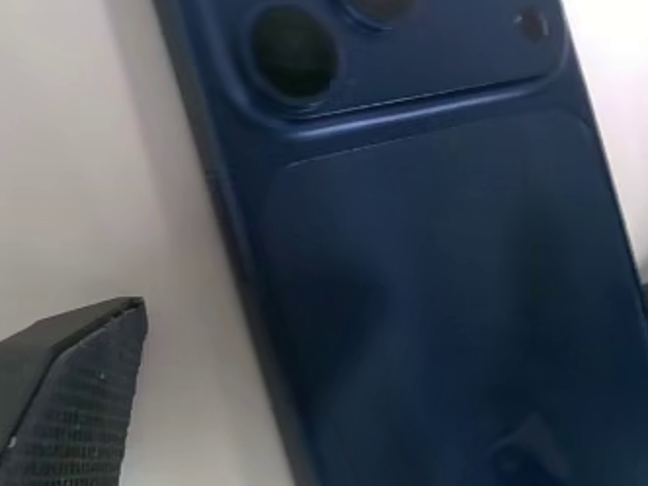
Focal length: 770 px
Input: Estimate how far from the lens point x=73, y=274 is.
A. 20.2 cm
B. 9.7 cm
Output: B
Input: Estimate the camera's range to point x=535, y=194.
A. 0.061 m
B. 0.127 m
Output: B
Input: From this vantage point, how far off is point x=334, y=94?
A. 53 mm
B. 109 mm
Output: B
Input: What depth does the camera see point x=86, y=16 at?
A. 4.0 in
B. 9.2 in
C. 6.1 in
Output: A
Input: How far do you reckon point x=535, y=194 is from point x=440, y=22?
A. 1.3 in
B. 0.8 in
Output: A
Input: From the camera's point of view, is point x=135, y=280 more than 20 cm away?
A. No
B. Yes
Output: A
